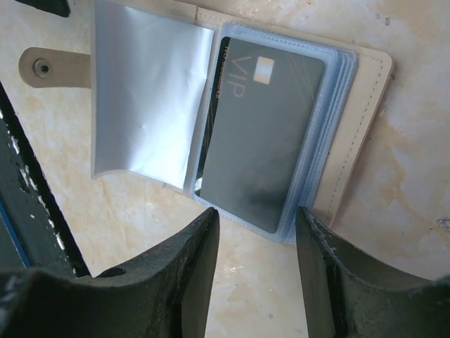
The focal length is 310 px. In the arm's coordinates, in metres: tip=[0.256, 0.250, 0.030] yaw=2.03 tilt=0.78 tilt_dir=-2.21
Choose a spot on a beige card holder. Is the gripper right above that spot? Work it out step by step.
Beige card holder: at (65, 72)
Where the gripper would land: (261, 210)
Offset right in the picture ≈ -0.122 m
Offset up in the picture ≈ 0.071 m
Picture right, in the arm's axes = (cos(yaw), sin(yaw)) = (cos(2.03), sin(2.03)) = (-0.443, 0.896)
Picture up, in the arm's axes = (-sin(yaw), cos(yaw)) = (-0.896, -0.443)
Move = offset right × picture right + offset up × picture up = -0.122 × (-0.443, 0.896) + 0.071 × (-0.896, -0.443) = (-0.010, -0.141) m
Goal = tip + move = (0.256, 0.250) + (-0.010, -0.141) = (0.246, 0.109) m
Length of the move = √((-0.010)² + (-0.141)²) = 0.141 m
Lined up (within 0.02 m)? 0.141 ≥ 0.02, so no
